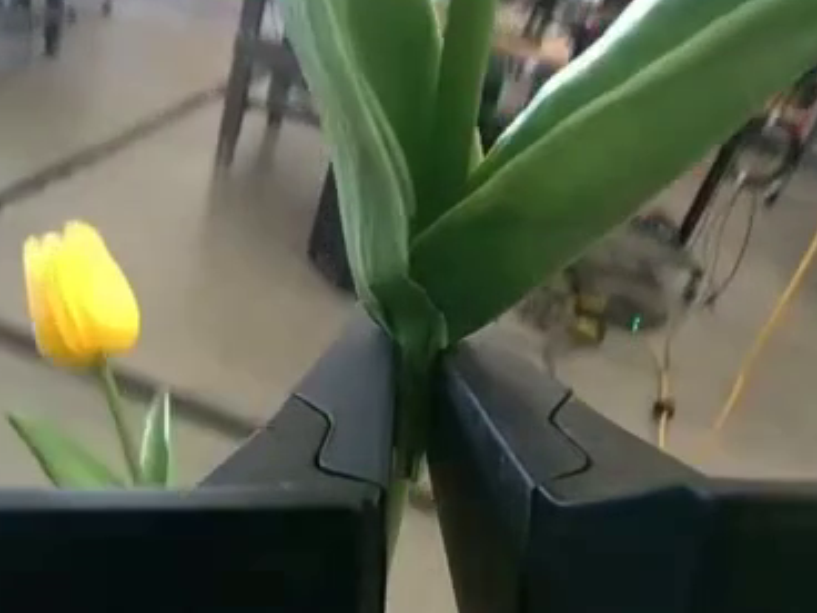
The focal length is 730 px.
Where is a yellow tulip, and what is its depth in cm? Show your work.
Position in the image: (81, 300)
Opposite edges: (53, 233), (100, 361)
Size in the image = √((100 - 53)² + (361 - 233)²) = 136 px
Physical size ≈ 4.8 cm
Distance = focal length × physical size / size in the image = 730 × 4.8 / 136 = 25.8 cm
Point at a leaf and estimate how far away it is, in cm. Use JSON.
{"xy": [580, 178], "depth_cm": 8.1}
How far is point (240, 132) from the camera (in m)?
3.28
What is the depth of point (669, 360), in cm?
246.1
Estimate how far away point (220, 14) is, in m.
4.91
